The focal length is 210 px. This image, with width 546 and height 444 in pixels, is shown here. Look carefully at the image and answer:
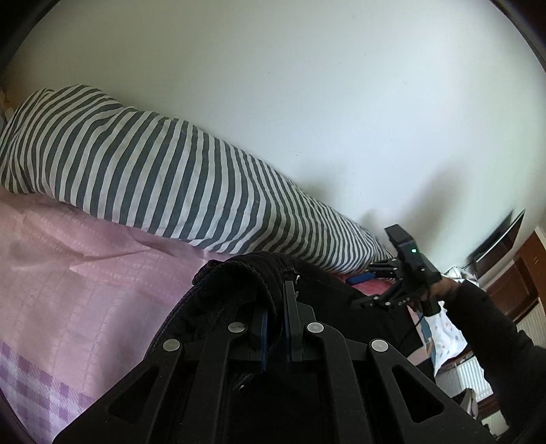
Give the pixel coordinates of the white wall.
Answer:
(307,85)

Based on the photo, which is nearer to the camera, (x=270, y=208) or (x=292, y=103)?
(x=270, y=208)

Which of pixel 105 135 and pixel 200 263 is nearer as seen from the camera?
pixel 105 135

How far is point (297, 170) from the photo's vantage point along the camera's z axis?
0.46 m

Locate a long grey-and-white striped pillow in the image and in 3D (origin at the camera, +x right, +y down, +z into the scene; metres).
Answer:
[154, 178], at (-0.136, -0.061, 0.204)

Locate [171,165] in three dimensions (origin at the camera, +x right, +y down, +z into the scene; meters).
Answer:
(-0.120, -0.077, 0.215)

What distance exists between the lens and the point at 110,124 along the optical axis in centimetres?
16.6

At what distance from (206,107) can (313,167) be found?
0.869 ft

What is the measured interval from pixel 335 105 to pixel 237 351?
0.44 m

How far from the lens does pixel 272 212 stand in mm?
296

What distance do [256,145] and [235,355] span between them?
404 millimetres

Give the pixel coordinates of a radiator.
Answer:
[471,379]

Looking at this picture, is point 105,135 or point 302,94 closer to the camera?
point 105,135

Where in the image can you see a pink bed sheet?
(85, 273)

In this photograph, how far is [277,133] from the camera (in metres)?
0.39

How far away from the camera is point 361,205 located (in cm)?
56.9

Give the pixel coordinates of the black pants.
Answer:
(239, 283)

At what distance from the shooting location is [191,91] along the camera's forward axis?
300 mm

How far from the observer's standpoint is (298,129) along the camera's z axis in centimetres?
39.3

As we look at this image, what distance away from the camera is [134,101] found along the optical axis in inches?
10.89

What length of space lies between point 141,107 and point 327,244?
445mm

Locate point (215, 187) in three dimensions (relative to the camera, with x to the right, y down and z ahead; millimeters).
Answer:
(-72, -55, 247)
